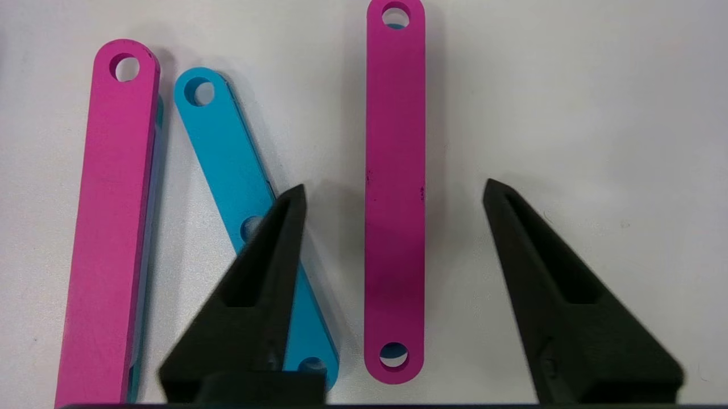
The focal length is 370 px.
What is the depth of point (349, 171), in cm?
13.2
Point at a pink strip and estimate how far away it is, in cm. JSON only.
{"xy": [122, 105], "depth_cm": 11.9}
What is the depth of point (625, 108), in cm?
13.7
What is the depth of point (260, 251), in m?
0.104
